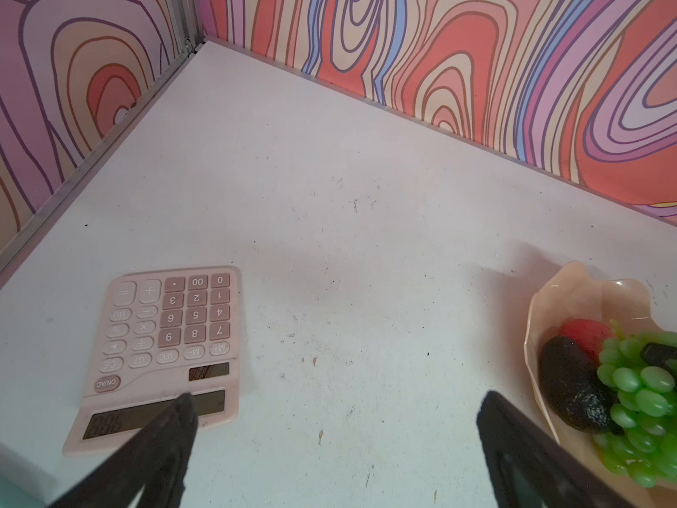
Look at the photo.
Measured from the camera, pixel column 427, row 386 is 317 millimeters away.
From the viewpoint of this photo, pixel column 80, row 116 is 358 millimeters away.
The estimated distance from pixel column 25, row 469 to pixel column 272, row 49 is 579 millimeters.
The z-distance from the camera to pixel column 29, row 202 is 331 millimeters.
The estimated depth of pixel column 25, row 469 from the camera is 221 millimeters.
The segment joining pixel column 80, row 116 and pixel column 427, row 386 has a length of 526 millimeters.
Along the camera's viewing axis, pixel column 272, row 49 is 496 millimeters out.
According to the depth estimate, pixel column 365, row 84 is 507 millimeters from the camera.
